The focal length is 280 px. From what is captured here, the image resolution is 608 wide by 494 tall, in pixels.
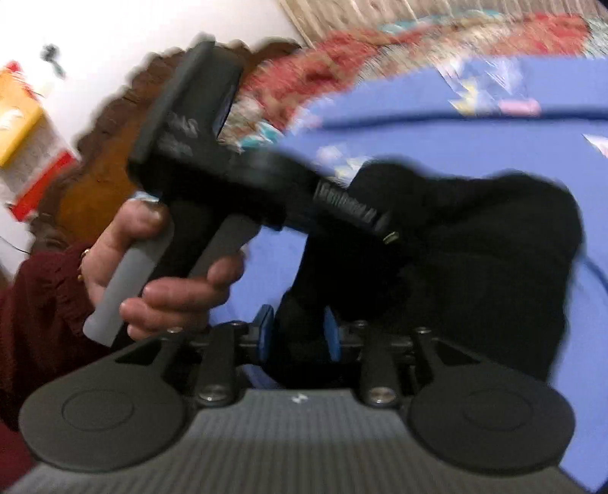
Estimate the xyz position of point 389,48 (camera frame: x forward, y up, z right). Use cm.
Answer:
(80.7, 71.0, 33.0)

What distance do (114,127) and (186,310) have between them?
1.190m

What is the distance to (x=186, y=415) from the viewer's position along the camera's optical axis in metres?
0.048

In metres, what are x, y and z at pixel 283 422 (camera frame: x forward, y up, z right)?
(0.048, -0.035, -0.003)

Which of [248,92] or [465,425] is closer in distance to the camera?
[465,425]

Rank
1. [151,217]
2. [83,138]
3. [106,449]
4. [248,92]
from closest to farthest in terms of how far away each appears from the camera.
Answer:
[106,449], [151,217], [83,138], [248,92]

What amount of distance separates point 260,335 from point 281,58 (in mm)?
1548

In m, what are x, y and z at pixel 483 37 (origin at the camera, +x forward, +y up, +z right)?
(0.528, 0.614, 0.547)

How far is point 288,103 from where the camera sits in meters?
0.986

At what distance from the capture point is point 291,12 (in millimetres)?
1291

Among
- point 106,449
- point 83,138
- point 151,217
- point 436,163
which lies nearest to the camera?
point 106,449

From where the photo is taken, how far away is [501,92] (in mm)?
428

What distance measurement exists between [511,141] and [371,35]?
3.299ft

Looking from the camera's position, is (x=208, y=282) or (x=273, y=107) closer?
(x=208, y=282)

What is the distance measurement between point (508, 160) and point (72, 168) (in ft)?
4.435

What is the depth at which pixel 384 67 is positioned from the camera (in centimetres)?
77.2

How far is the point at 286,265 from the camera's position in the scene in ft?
1.391

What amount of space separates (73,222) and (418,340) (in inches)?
47.29

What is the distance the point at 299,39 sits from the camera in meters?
1.401

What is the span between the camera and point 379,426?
46mm

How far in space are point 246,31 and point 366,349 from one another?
1701mm

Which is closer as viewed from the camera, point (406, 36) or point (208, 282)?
point (208, 282)

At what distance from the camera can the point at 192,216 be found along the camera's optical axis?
139 mm
